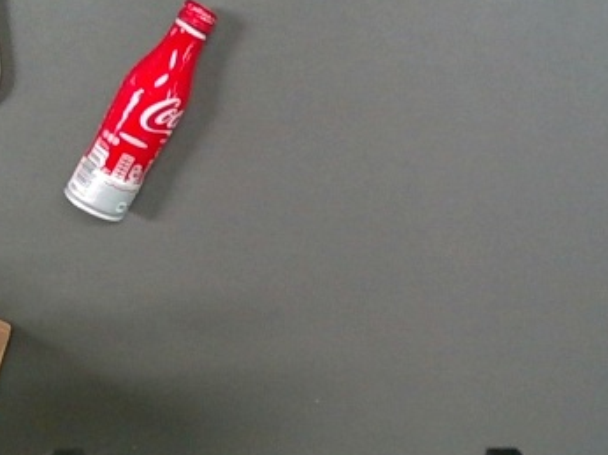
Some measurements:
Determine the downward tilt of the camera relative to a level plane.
approximately 79°
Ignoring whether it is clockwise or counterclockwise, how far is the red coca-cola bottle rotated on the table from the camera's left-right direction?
approximately 58°
